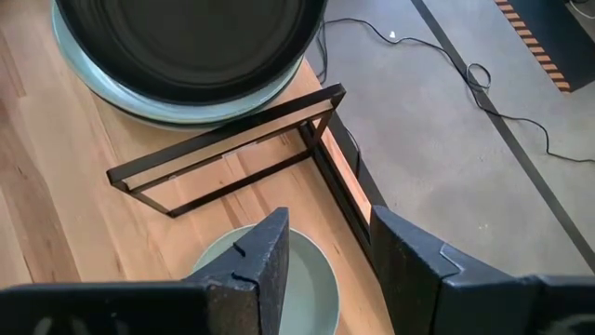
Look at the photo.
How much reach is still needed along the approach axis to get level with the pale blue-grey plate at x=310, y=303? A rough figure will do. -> Roughly 20 cm.
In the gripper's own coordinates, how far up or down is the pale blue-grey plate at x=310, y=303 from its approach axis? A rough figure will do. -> 24 cm down.
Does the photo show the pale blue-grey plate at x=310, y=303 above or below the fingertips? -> Below.
